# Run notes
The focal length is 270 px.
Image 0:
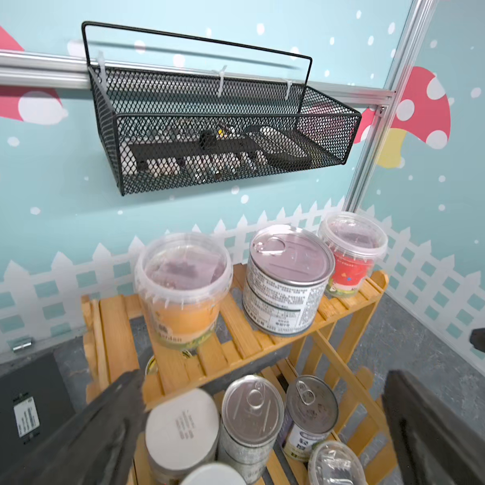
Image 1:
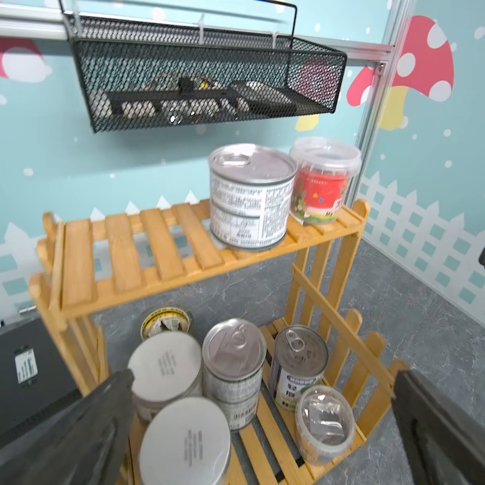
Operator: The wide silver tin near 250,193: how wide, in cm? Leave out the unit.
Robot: 6.7
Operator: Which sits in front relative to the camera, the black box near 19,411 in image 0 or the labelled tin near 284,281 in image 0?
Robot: labelled tin
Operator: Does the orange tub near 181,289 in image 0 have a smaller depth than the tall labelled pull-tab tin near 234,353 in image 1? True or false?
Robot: True.
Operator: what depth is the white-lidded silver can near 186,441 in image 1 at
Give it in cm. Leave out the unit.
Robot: 25.7
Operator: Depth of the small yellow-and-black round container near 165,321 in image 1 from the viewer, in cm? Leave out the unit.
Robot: 49.1
